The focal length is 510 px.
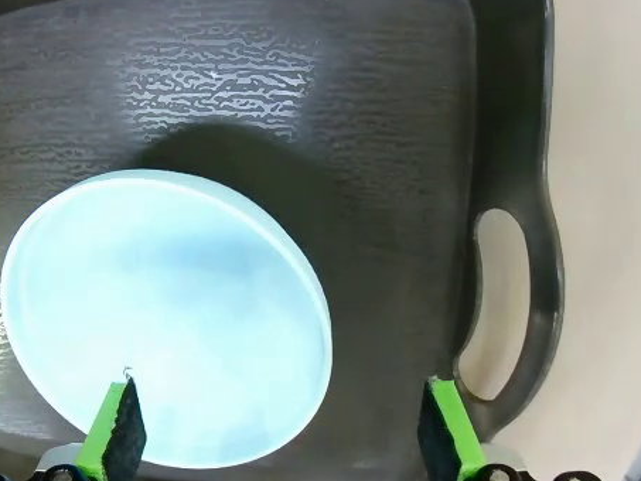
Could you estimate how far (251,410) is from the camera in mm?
163

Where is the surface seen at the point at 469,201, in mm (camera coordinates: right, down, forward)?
(55, -15, 186)

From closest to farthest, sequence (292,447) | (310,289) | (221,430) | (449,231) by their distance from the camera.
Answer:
(310,289) < (221,430) < (449,231) < (292,447)

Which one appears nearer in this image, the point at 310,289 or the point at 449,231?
the point at 310,289

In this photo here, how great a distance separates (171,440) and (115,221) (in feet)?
0.275

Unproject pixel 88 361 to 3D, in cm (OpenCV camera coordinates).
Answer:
(-8.1, 4.2, 16.4)

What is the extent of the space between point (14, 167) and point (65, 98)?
0.133ft

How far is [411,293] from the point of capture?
20.3 centimetres

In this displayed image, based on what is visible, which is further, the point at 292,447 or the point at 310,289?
the point at 292,447

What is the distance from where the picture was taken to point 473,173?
181mm

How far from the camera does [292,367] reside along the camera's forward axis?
15.4 cm

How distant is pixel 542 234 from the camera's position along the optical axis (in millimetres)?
161

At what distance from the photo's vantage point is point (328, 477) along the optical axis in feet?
0.827

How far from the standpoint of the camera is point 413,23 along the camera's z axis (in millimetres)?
159

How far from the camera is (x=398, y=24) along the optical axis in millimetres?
160

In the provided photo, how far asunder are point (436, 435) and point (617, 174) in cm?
13.1

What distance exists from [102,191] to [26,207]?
0.286 ft
